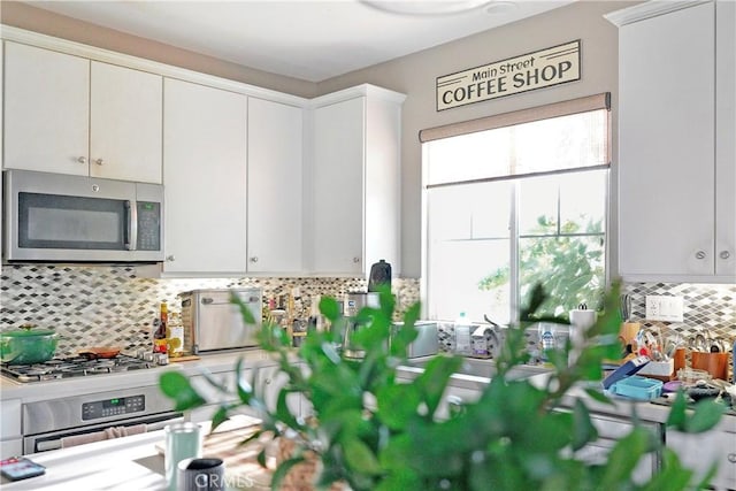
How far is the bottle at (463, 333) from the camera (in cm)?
351.6
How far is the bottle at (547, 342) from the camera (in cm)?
313.3
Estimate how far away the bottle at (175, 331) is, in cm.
334.0
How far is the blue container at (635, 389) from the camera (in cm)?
229.5
